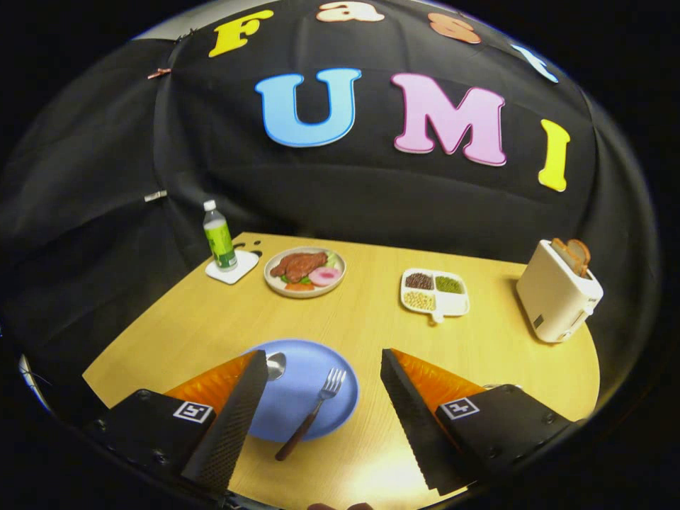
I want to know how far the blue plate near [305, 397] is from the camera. Roughly 27.0 cm from the viewpoint.
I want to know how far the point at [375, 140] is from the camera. Roughly 59.1 cm from the viewpoint.
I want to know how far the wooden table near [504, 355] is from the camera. Roughly 31.6 cm from the viewpoint.
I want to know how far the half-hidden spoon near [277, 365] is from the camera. Roughly 31.6 cm from the viewpoint.
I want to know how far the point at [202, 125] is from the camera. Roughly 62.4 cm from the viewpoint.
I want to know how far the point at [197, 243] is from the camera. Roughly 90.4 cm from the viewpoint.
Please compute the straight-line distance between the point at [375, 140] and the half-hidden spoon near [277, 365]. The distance is about 67.1 cm.
